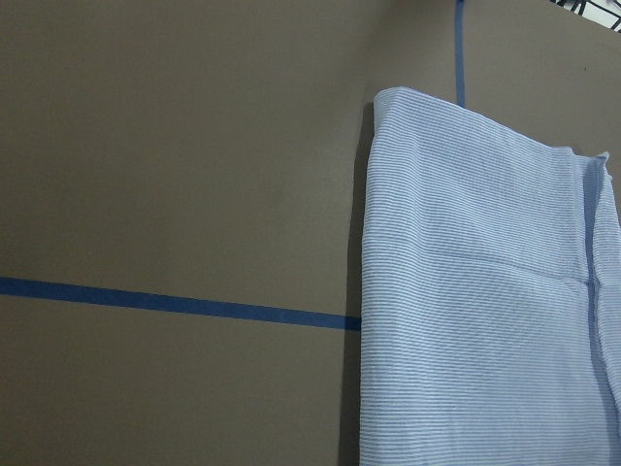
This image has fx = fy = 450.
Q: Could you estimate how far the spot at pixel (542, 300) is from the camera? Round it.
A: 0.41m, roughly.
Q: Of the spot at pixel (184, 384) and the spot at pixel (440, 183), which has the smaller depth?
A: Pretty sure it's the spot at pixel (184, 384).
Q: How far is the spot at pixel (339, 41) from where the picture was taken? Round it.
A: 0.40m.
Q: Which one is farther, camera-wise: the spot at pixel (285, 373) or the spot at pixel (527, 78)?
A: It would be the spot at pixel (527, 78).
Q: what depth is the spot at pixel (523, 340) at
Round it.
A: I'd say 0.39m.
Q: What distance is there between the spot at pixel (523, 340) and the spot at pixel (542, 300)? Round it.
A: They're about 0.05m apart.
